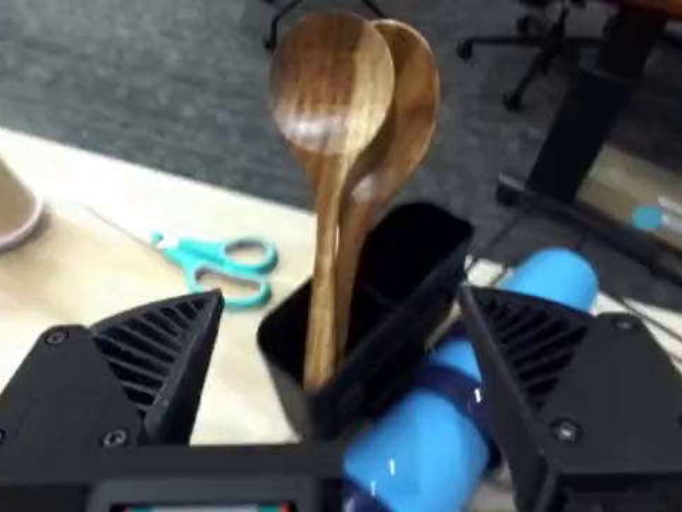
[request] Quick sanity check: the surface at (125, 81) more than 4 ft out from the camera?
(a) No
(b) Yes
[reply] (b)
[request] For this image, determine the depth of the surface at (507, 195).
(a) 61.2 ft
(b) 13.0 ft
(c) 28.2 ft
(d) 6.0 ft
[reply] (d)
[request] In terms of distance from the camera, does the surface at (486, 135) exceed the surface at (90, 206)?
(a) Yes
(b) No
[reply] (a)
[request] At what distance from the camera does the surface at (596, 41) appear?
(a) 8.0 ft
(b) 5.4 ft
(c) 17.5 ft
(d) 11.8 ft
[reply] (a)
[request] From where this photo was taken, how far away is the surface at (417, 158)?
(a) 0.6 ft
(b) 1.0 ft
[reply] (b)
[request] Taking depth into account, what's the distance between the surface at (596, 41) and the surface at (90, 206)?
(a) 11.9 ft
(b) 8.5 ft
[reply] (b)
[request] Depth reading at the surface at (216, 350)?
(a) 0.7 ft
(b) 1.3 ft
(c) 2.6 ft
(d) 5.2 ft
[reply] (b)
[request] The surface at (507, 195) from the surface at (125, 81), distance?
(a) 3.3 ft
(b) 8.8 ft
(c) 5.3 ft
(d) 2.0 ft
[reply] (c)
